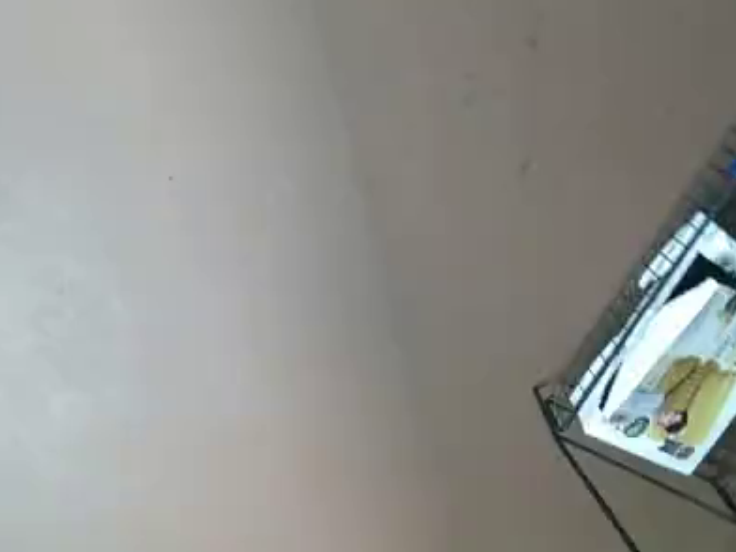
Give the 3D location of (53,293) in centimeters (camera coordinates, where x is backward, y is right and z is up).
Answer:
(-50.2, -20.5, -1.3)

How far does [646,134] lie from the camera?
0.456 metres

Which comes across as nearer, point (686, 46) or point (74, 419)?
point (686, 46)

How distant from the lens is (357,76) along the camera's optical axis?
449 millimetres

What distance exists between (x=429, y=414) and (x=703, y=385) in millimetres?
192

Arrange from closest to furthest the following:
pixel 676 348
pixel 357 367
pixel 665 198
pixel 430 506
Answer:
pixel 676 348 < pixel 665 198 < pixel 357 367 < pixel 430 506

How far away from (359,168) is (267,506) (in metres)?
0.270

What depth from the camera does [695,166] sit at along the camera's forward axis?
18.16 inches

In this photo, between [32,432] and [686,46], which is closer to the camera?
[686,46]

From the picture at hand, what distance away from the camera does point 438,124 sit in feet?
1.502

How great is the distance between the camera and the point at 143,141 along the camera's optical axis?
1.531 ft

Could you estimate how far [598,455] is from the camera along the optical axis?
53.6cm

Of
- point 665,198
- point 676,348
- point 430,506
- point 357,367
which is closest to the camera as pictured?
point 676,348

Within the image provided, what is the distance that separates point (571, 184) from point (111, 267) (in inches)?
11.98

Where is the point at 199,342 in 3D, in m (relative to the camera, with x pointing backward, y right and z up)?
(-0.512, -0.114, -0.046)

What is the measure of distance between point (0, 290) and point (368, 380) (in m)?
0.248

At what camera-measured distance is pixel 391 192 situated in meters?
0.473

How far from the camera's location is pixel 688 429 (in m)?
0.468

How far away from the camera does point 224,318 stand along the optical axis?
1.658 ft

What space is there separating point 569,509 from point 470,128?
0.310m

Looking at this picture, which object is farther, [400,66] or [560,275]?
[560,275]

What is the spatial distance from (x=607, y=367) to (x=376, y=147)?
0.206m

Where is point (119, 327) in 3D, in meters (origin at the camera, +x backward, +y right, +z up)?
(-0.509, -0.166, -0.036)
